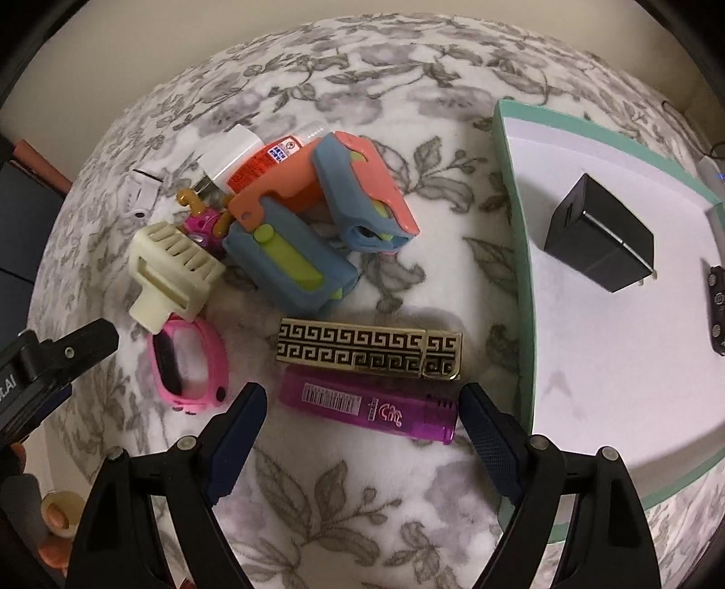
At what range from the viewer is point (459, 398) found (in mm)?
107

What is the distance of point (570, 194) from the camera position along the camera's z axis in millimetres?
97

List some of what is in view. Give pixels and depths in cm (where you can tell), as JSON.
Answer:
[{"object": "purple lighter", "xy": [367, 404], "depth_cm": 11.0}, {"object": "black charger cube", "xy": [598, 236]}, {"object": "pink watch", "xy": [188, 363], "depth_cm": 14.1}, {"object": "teal-rimmed box lid", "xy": [559, 347], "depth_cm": 10.7}, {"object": "gold-and-black patterned lighter", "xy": [369, 349], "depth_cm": 11.1}, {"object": "cream hair clip", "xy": [175, 272], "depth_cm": 10.6}]

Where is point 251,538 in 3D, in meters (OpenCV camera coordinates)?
(-0.063, 0.129, 0.110)

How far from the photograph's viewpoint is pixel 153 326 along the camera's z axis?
0.12 meters

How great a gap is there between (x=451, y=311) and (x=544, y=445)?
0.241ft

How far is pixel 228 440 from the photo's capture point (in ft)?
0.24

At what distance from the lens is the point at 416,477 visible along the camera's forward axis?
0.354 ft

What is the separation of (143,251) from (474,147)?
194mm

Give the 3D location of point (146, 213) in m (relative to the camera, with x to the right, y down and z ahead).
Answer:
(-0.189, -0.086, 0.180)

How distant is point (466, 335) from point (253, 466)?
0.12 meters

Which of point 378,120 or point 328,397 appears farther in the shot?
point 378,120

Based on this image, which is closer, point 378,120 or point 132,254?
point 132,254

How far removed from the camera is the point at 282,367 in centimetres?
13.1

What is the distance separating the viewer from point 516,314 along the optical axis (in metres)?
0.12

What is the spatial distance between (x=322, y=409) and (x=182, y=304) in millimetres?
90

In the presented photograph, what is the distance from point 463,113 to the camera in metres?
0.15

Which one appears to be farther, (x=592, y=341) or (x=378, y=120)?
(x=378, y=120)
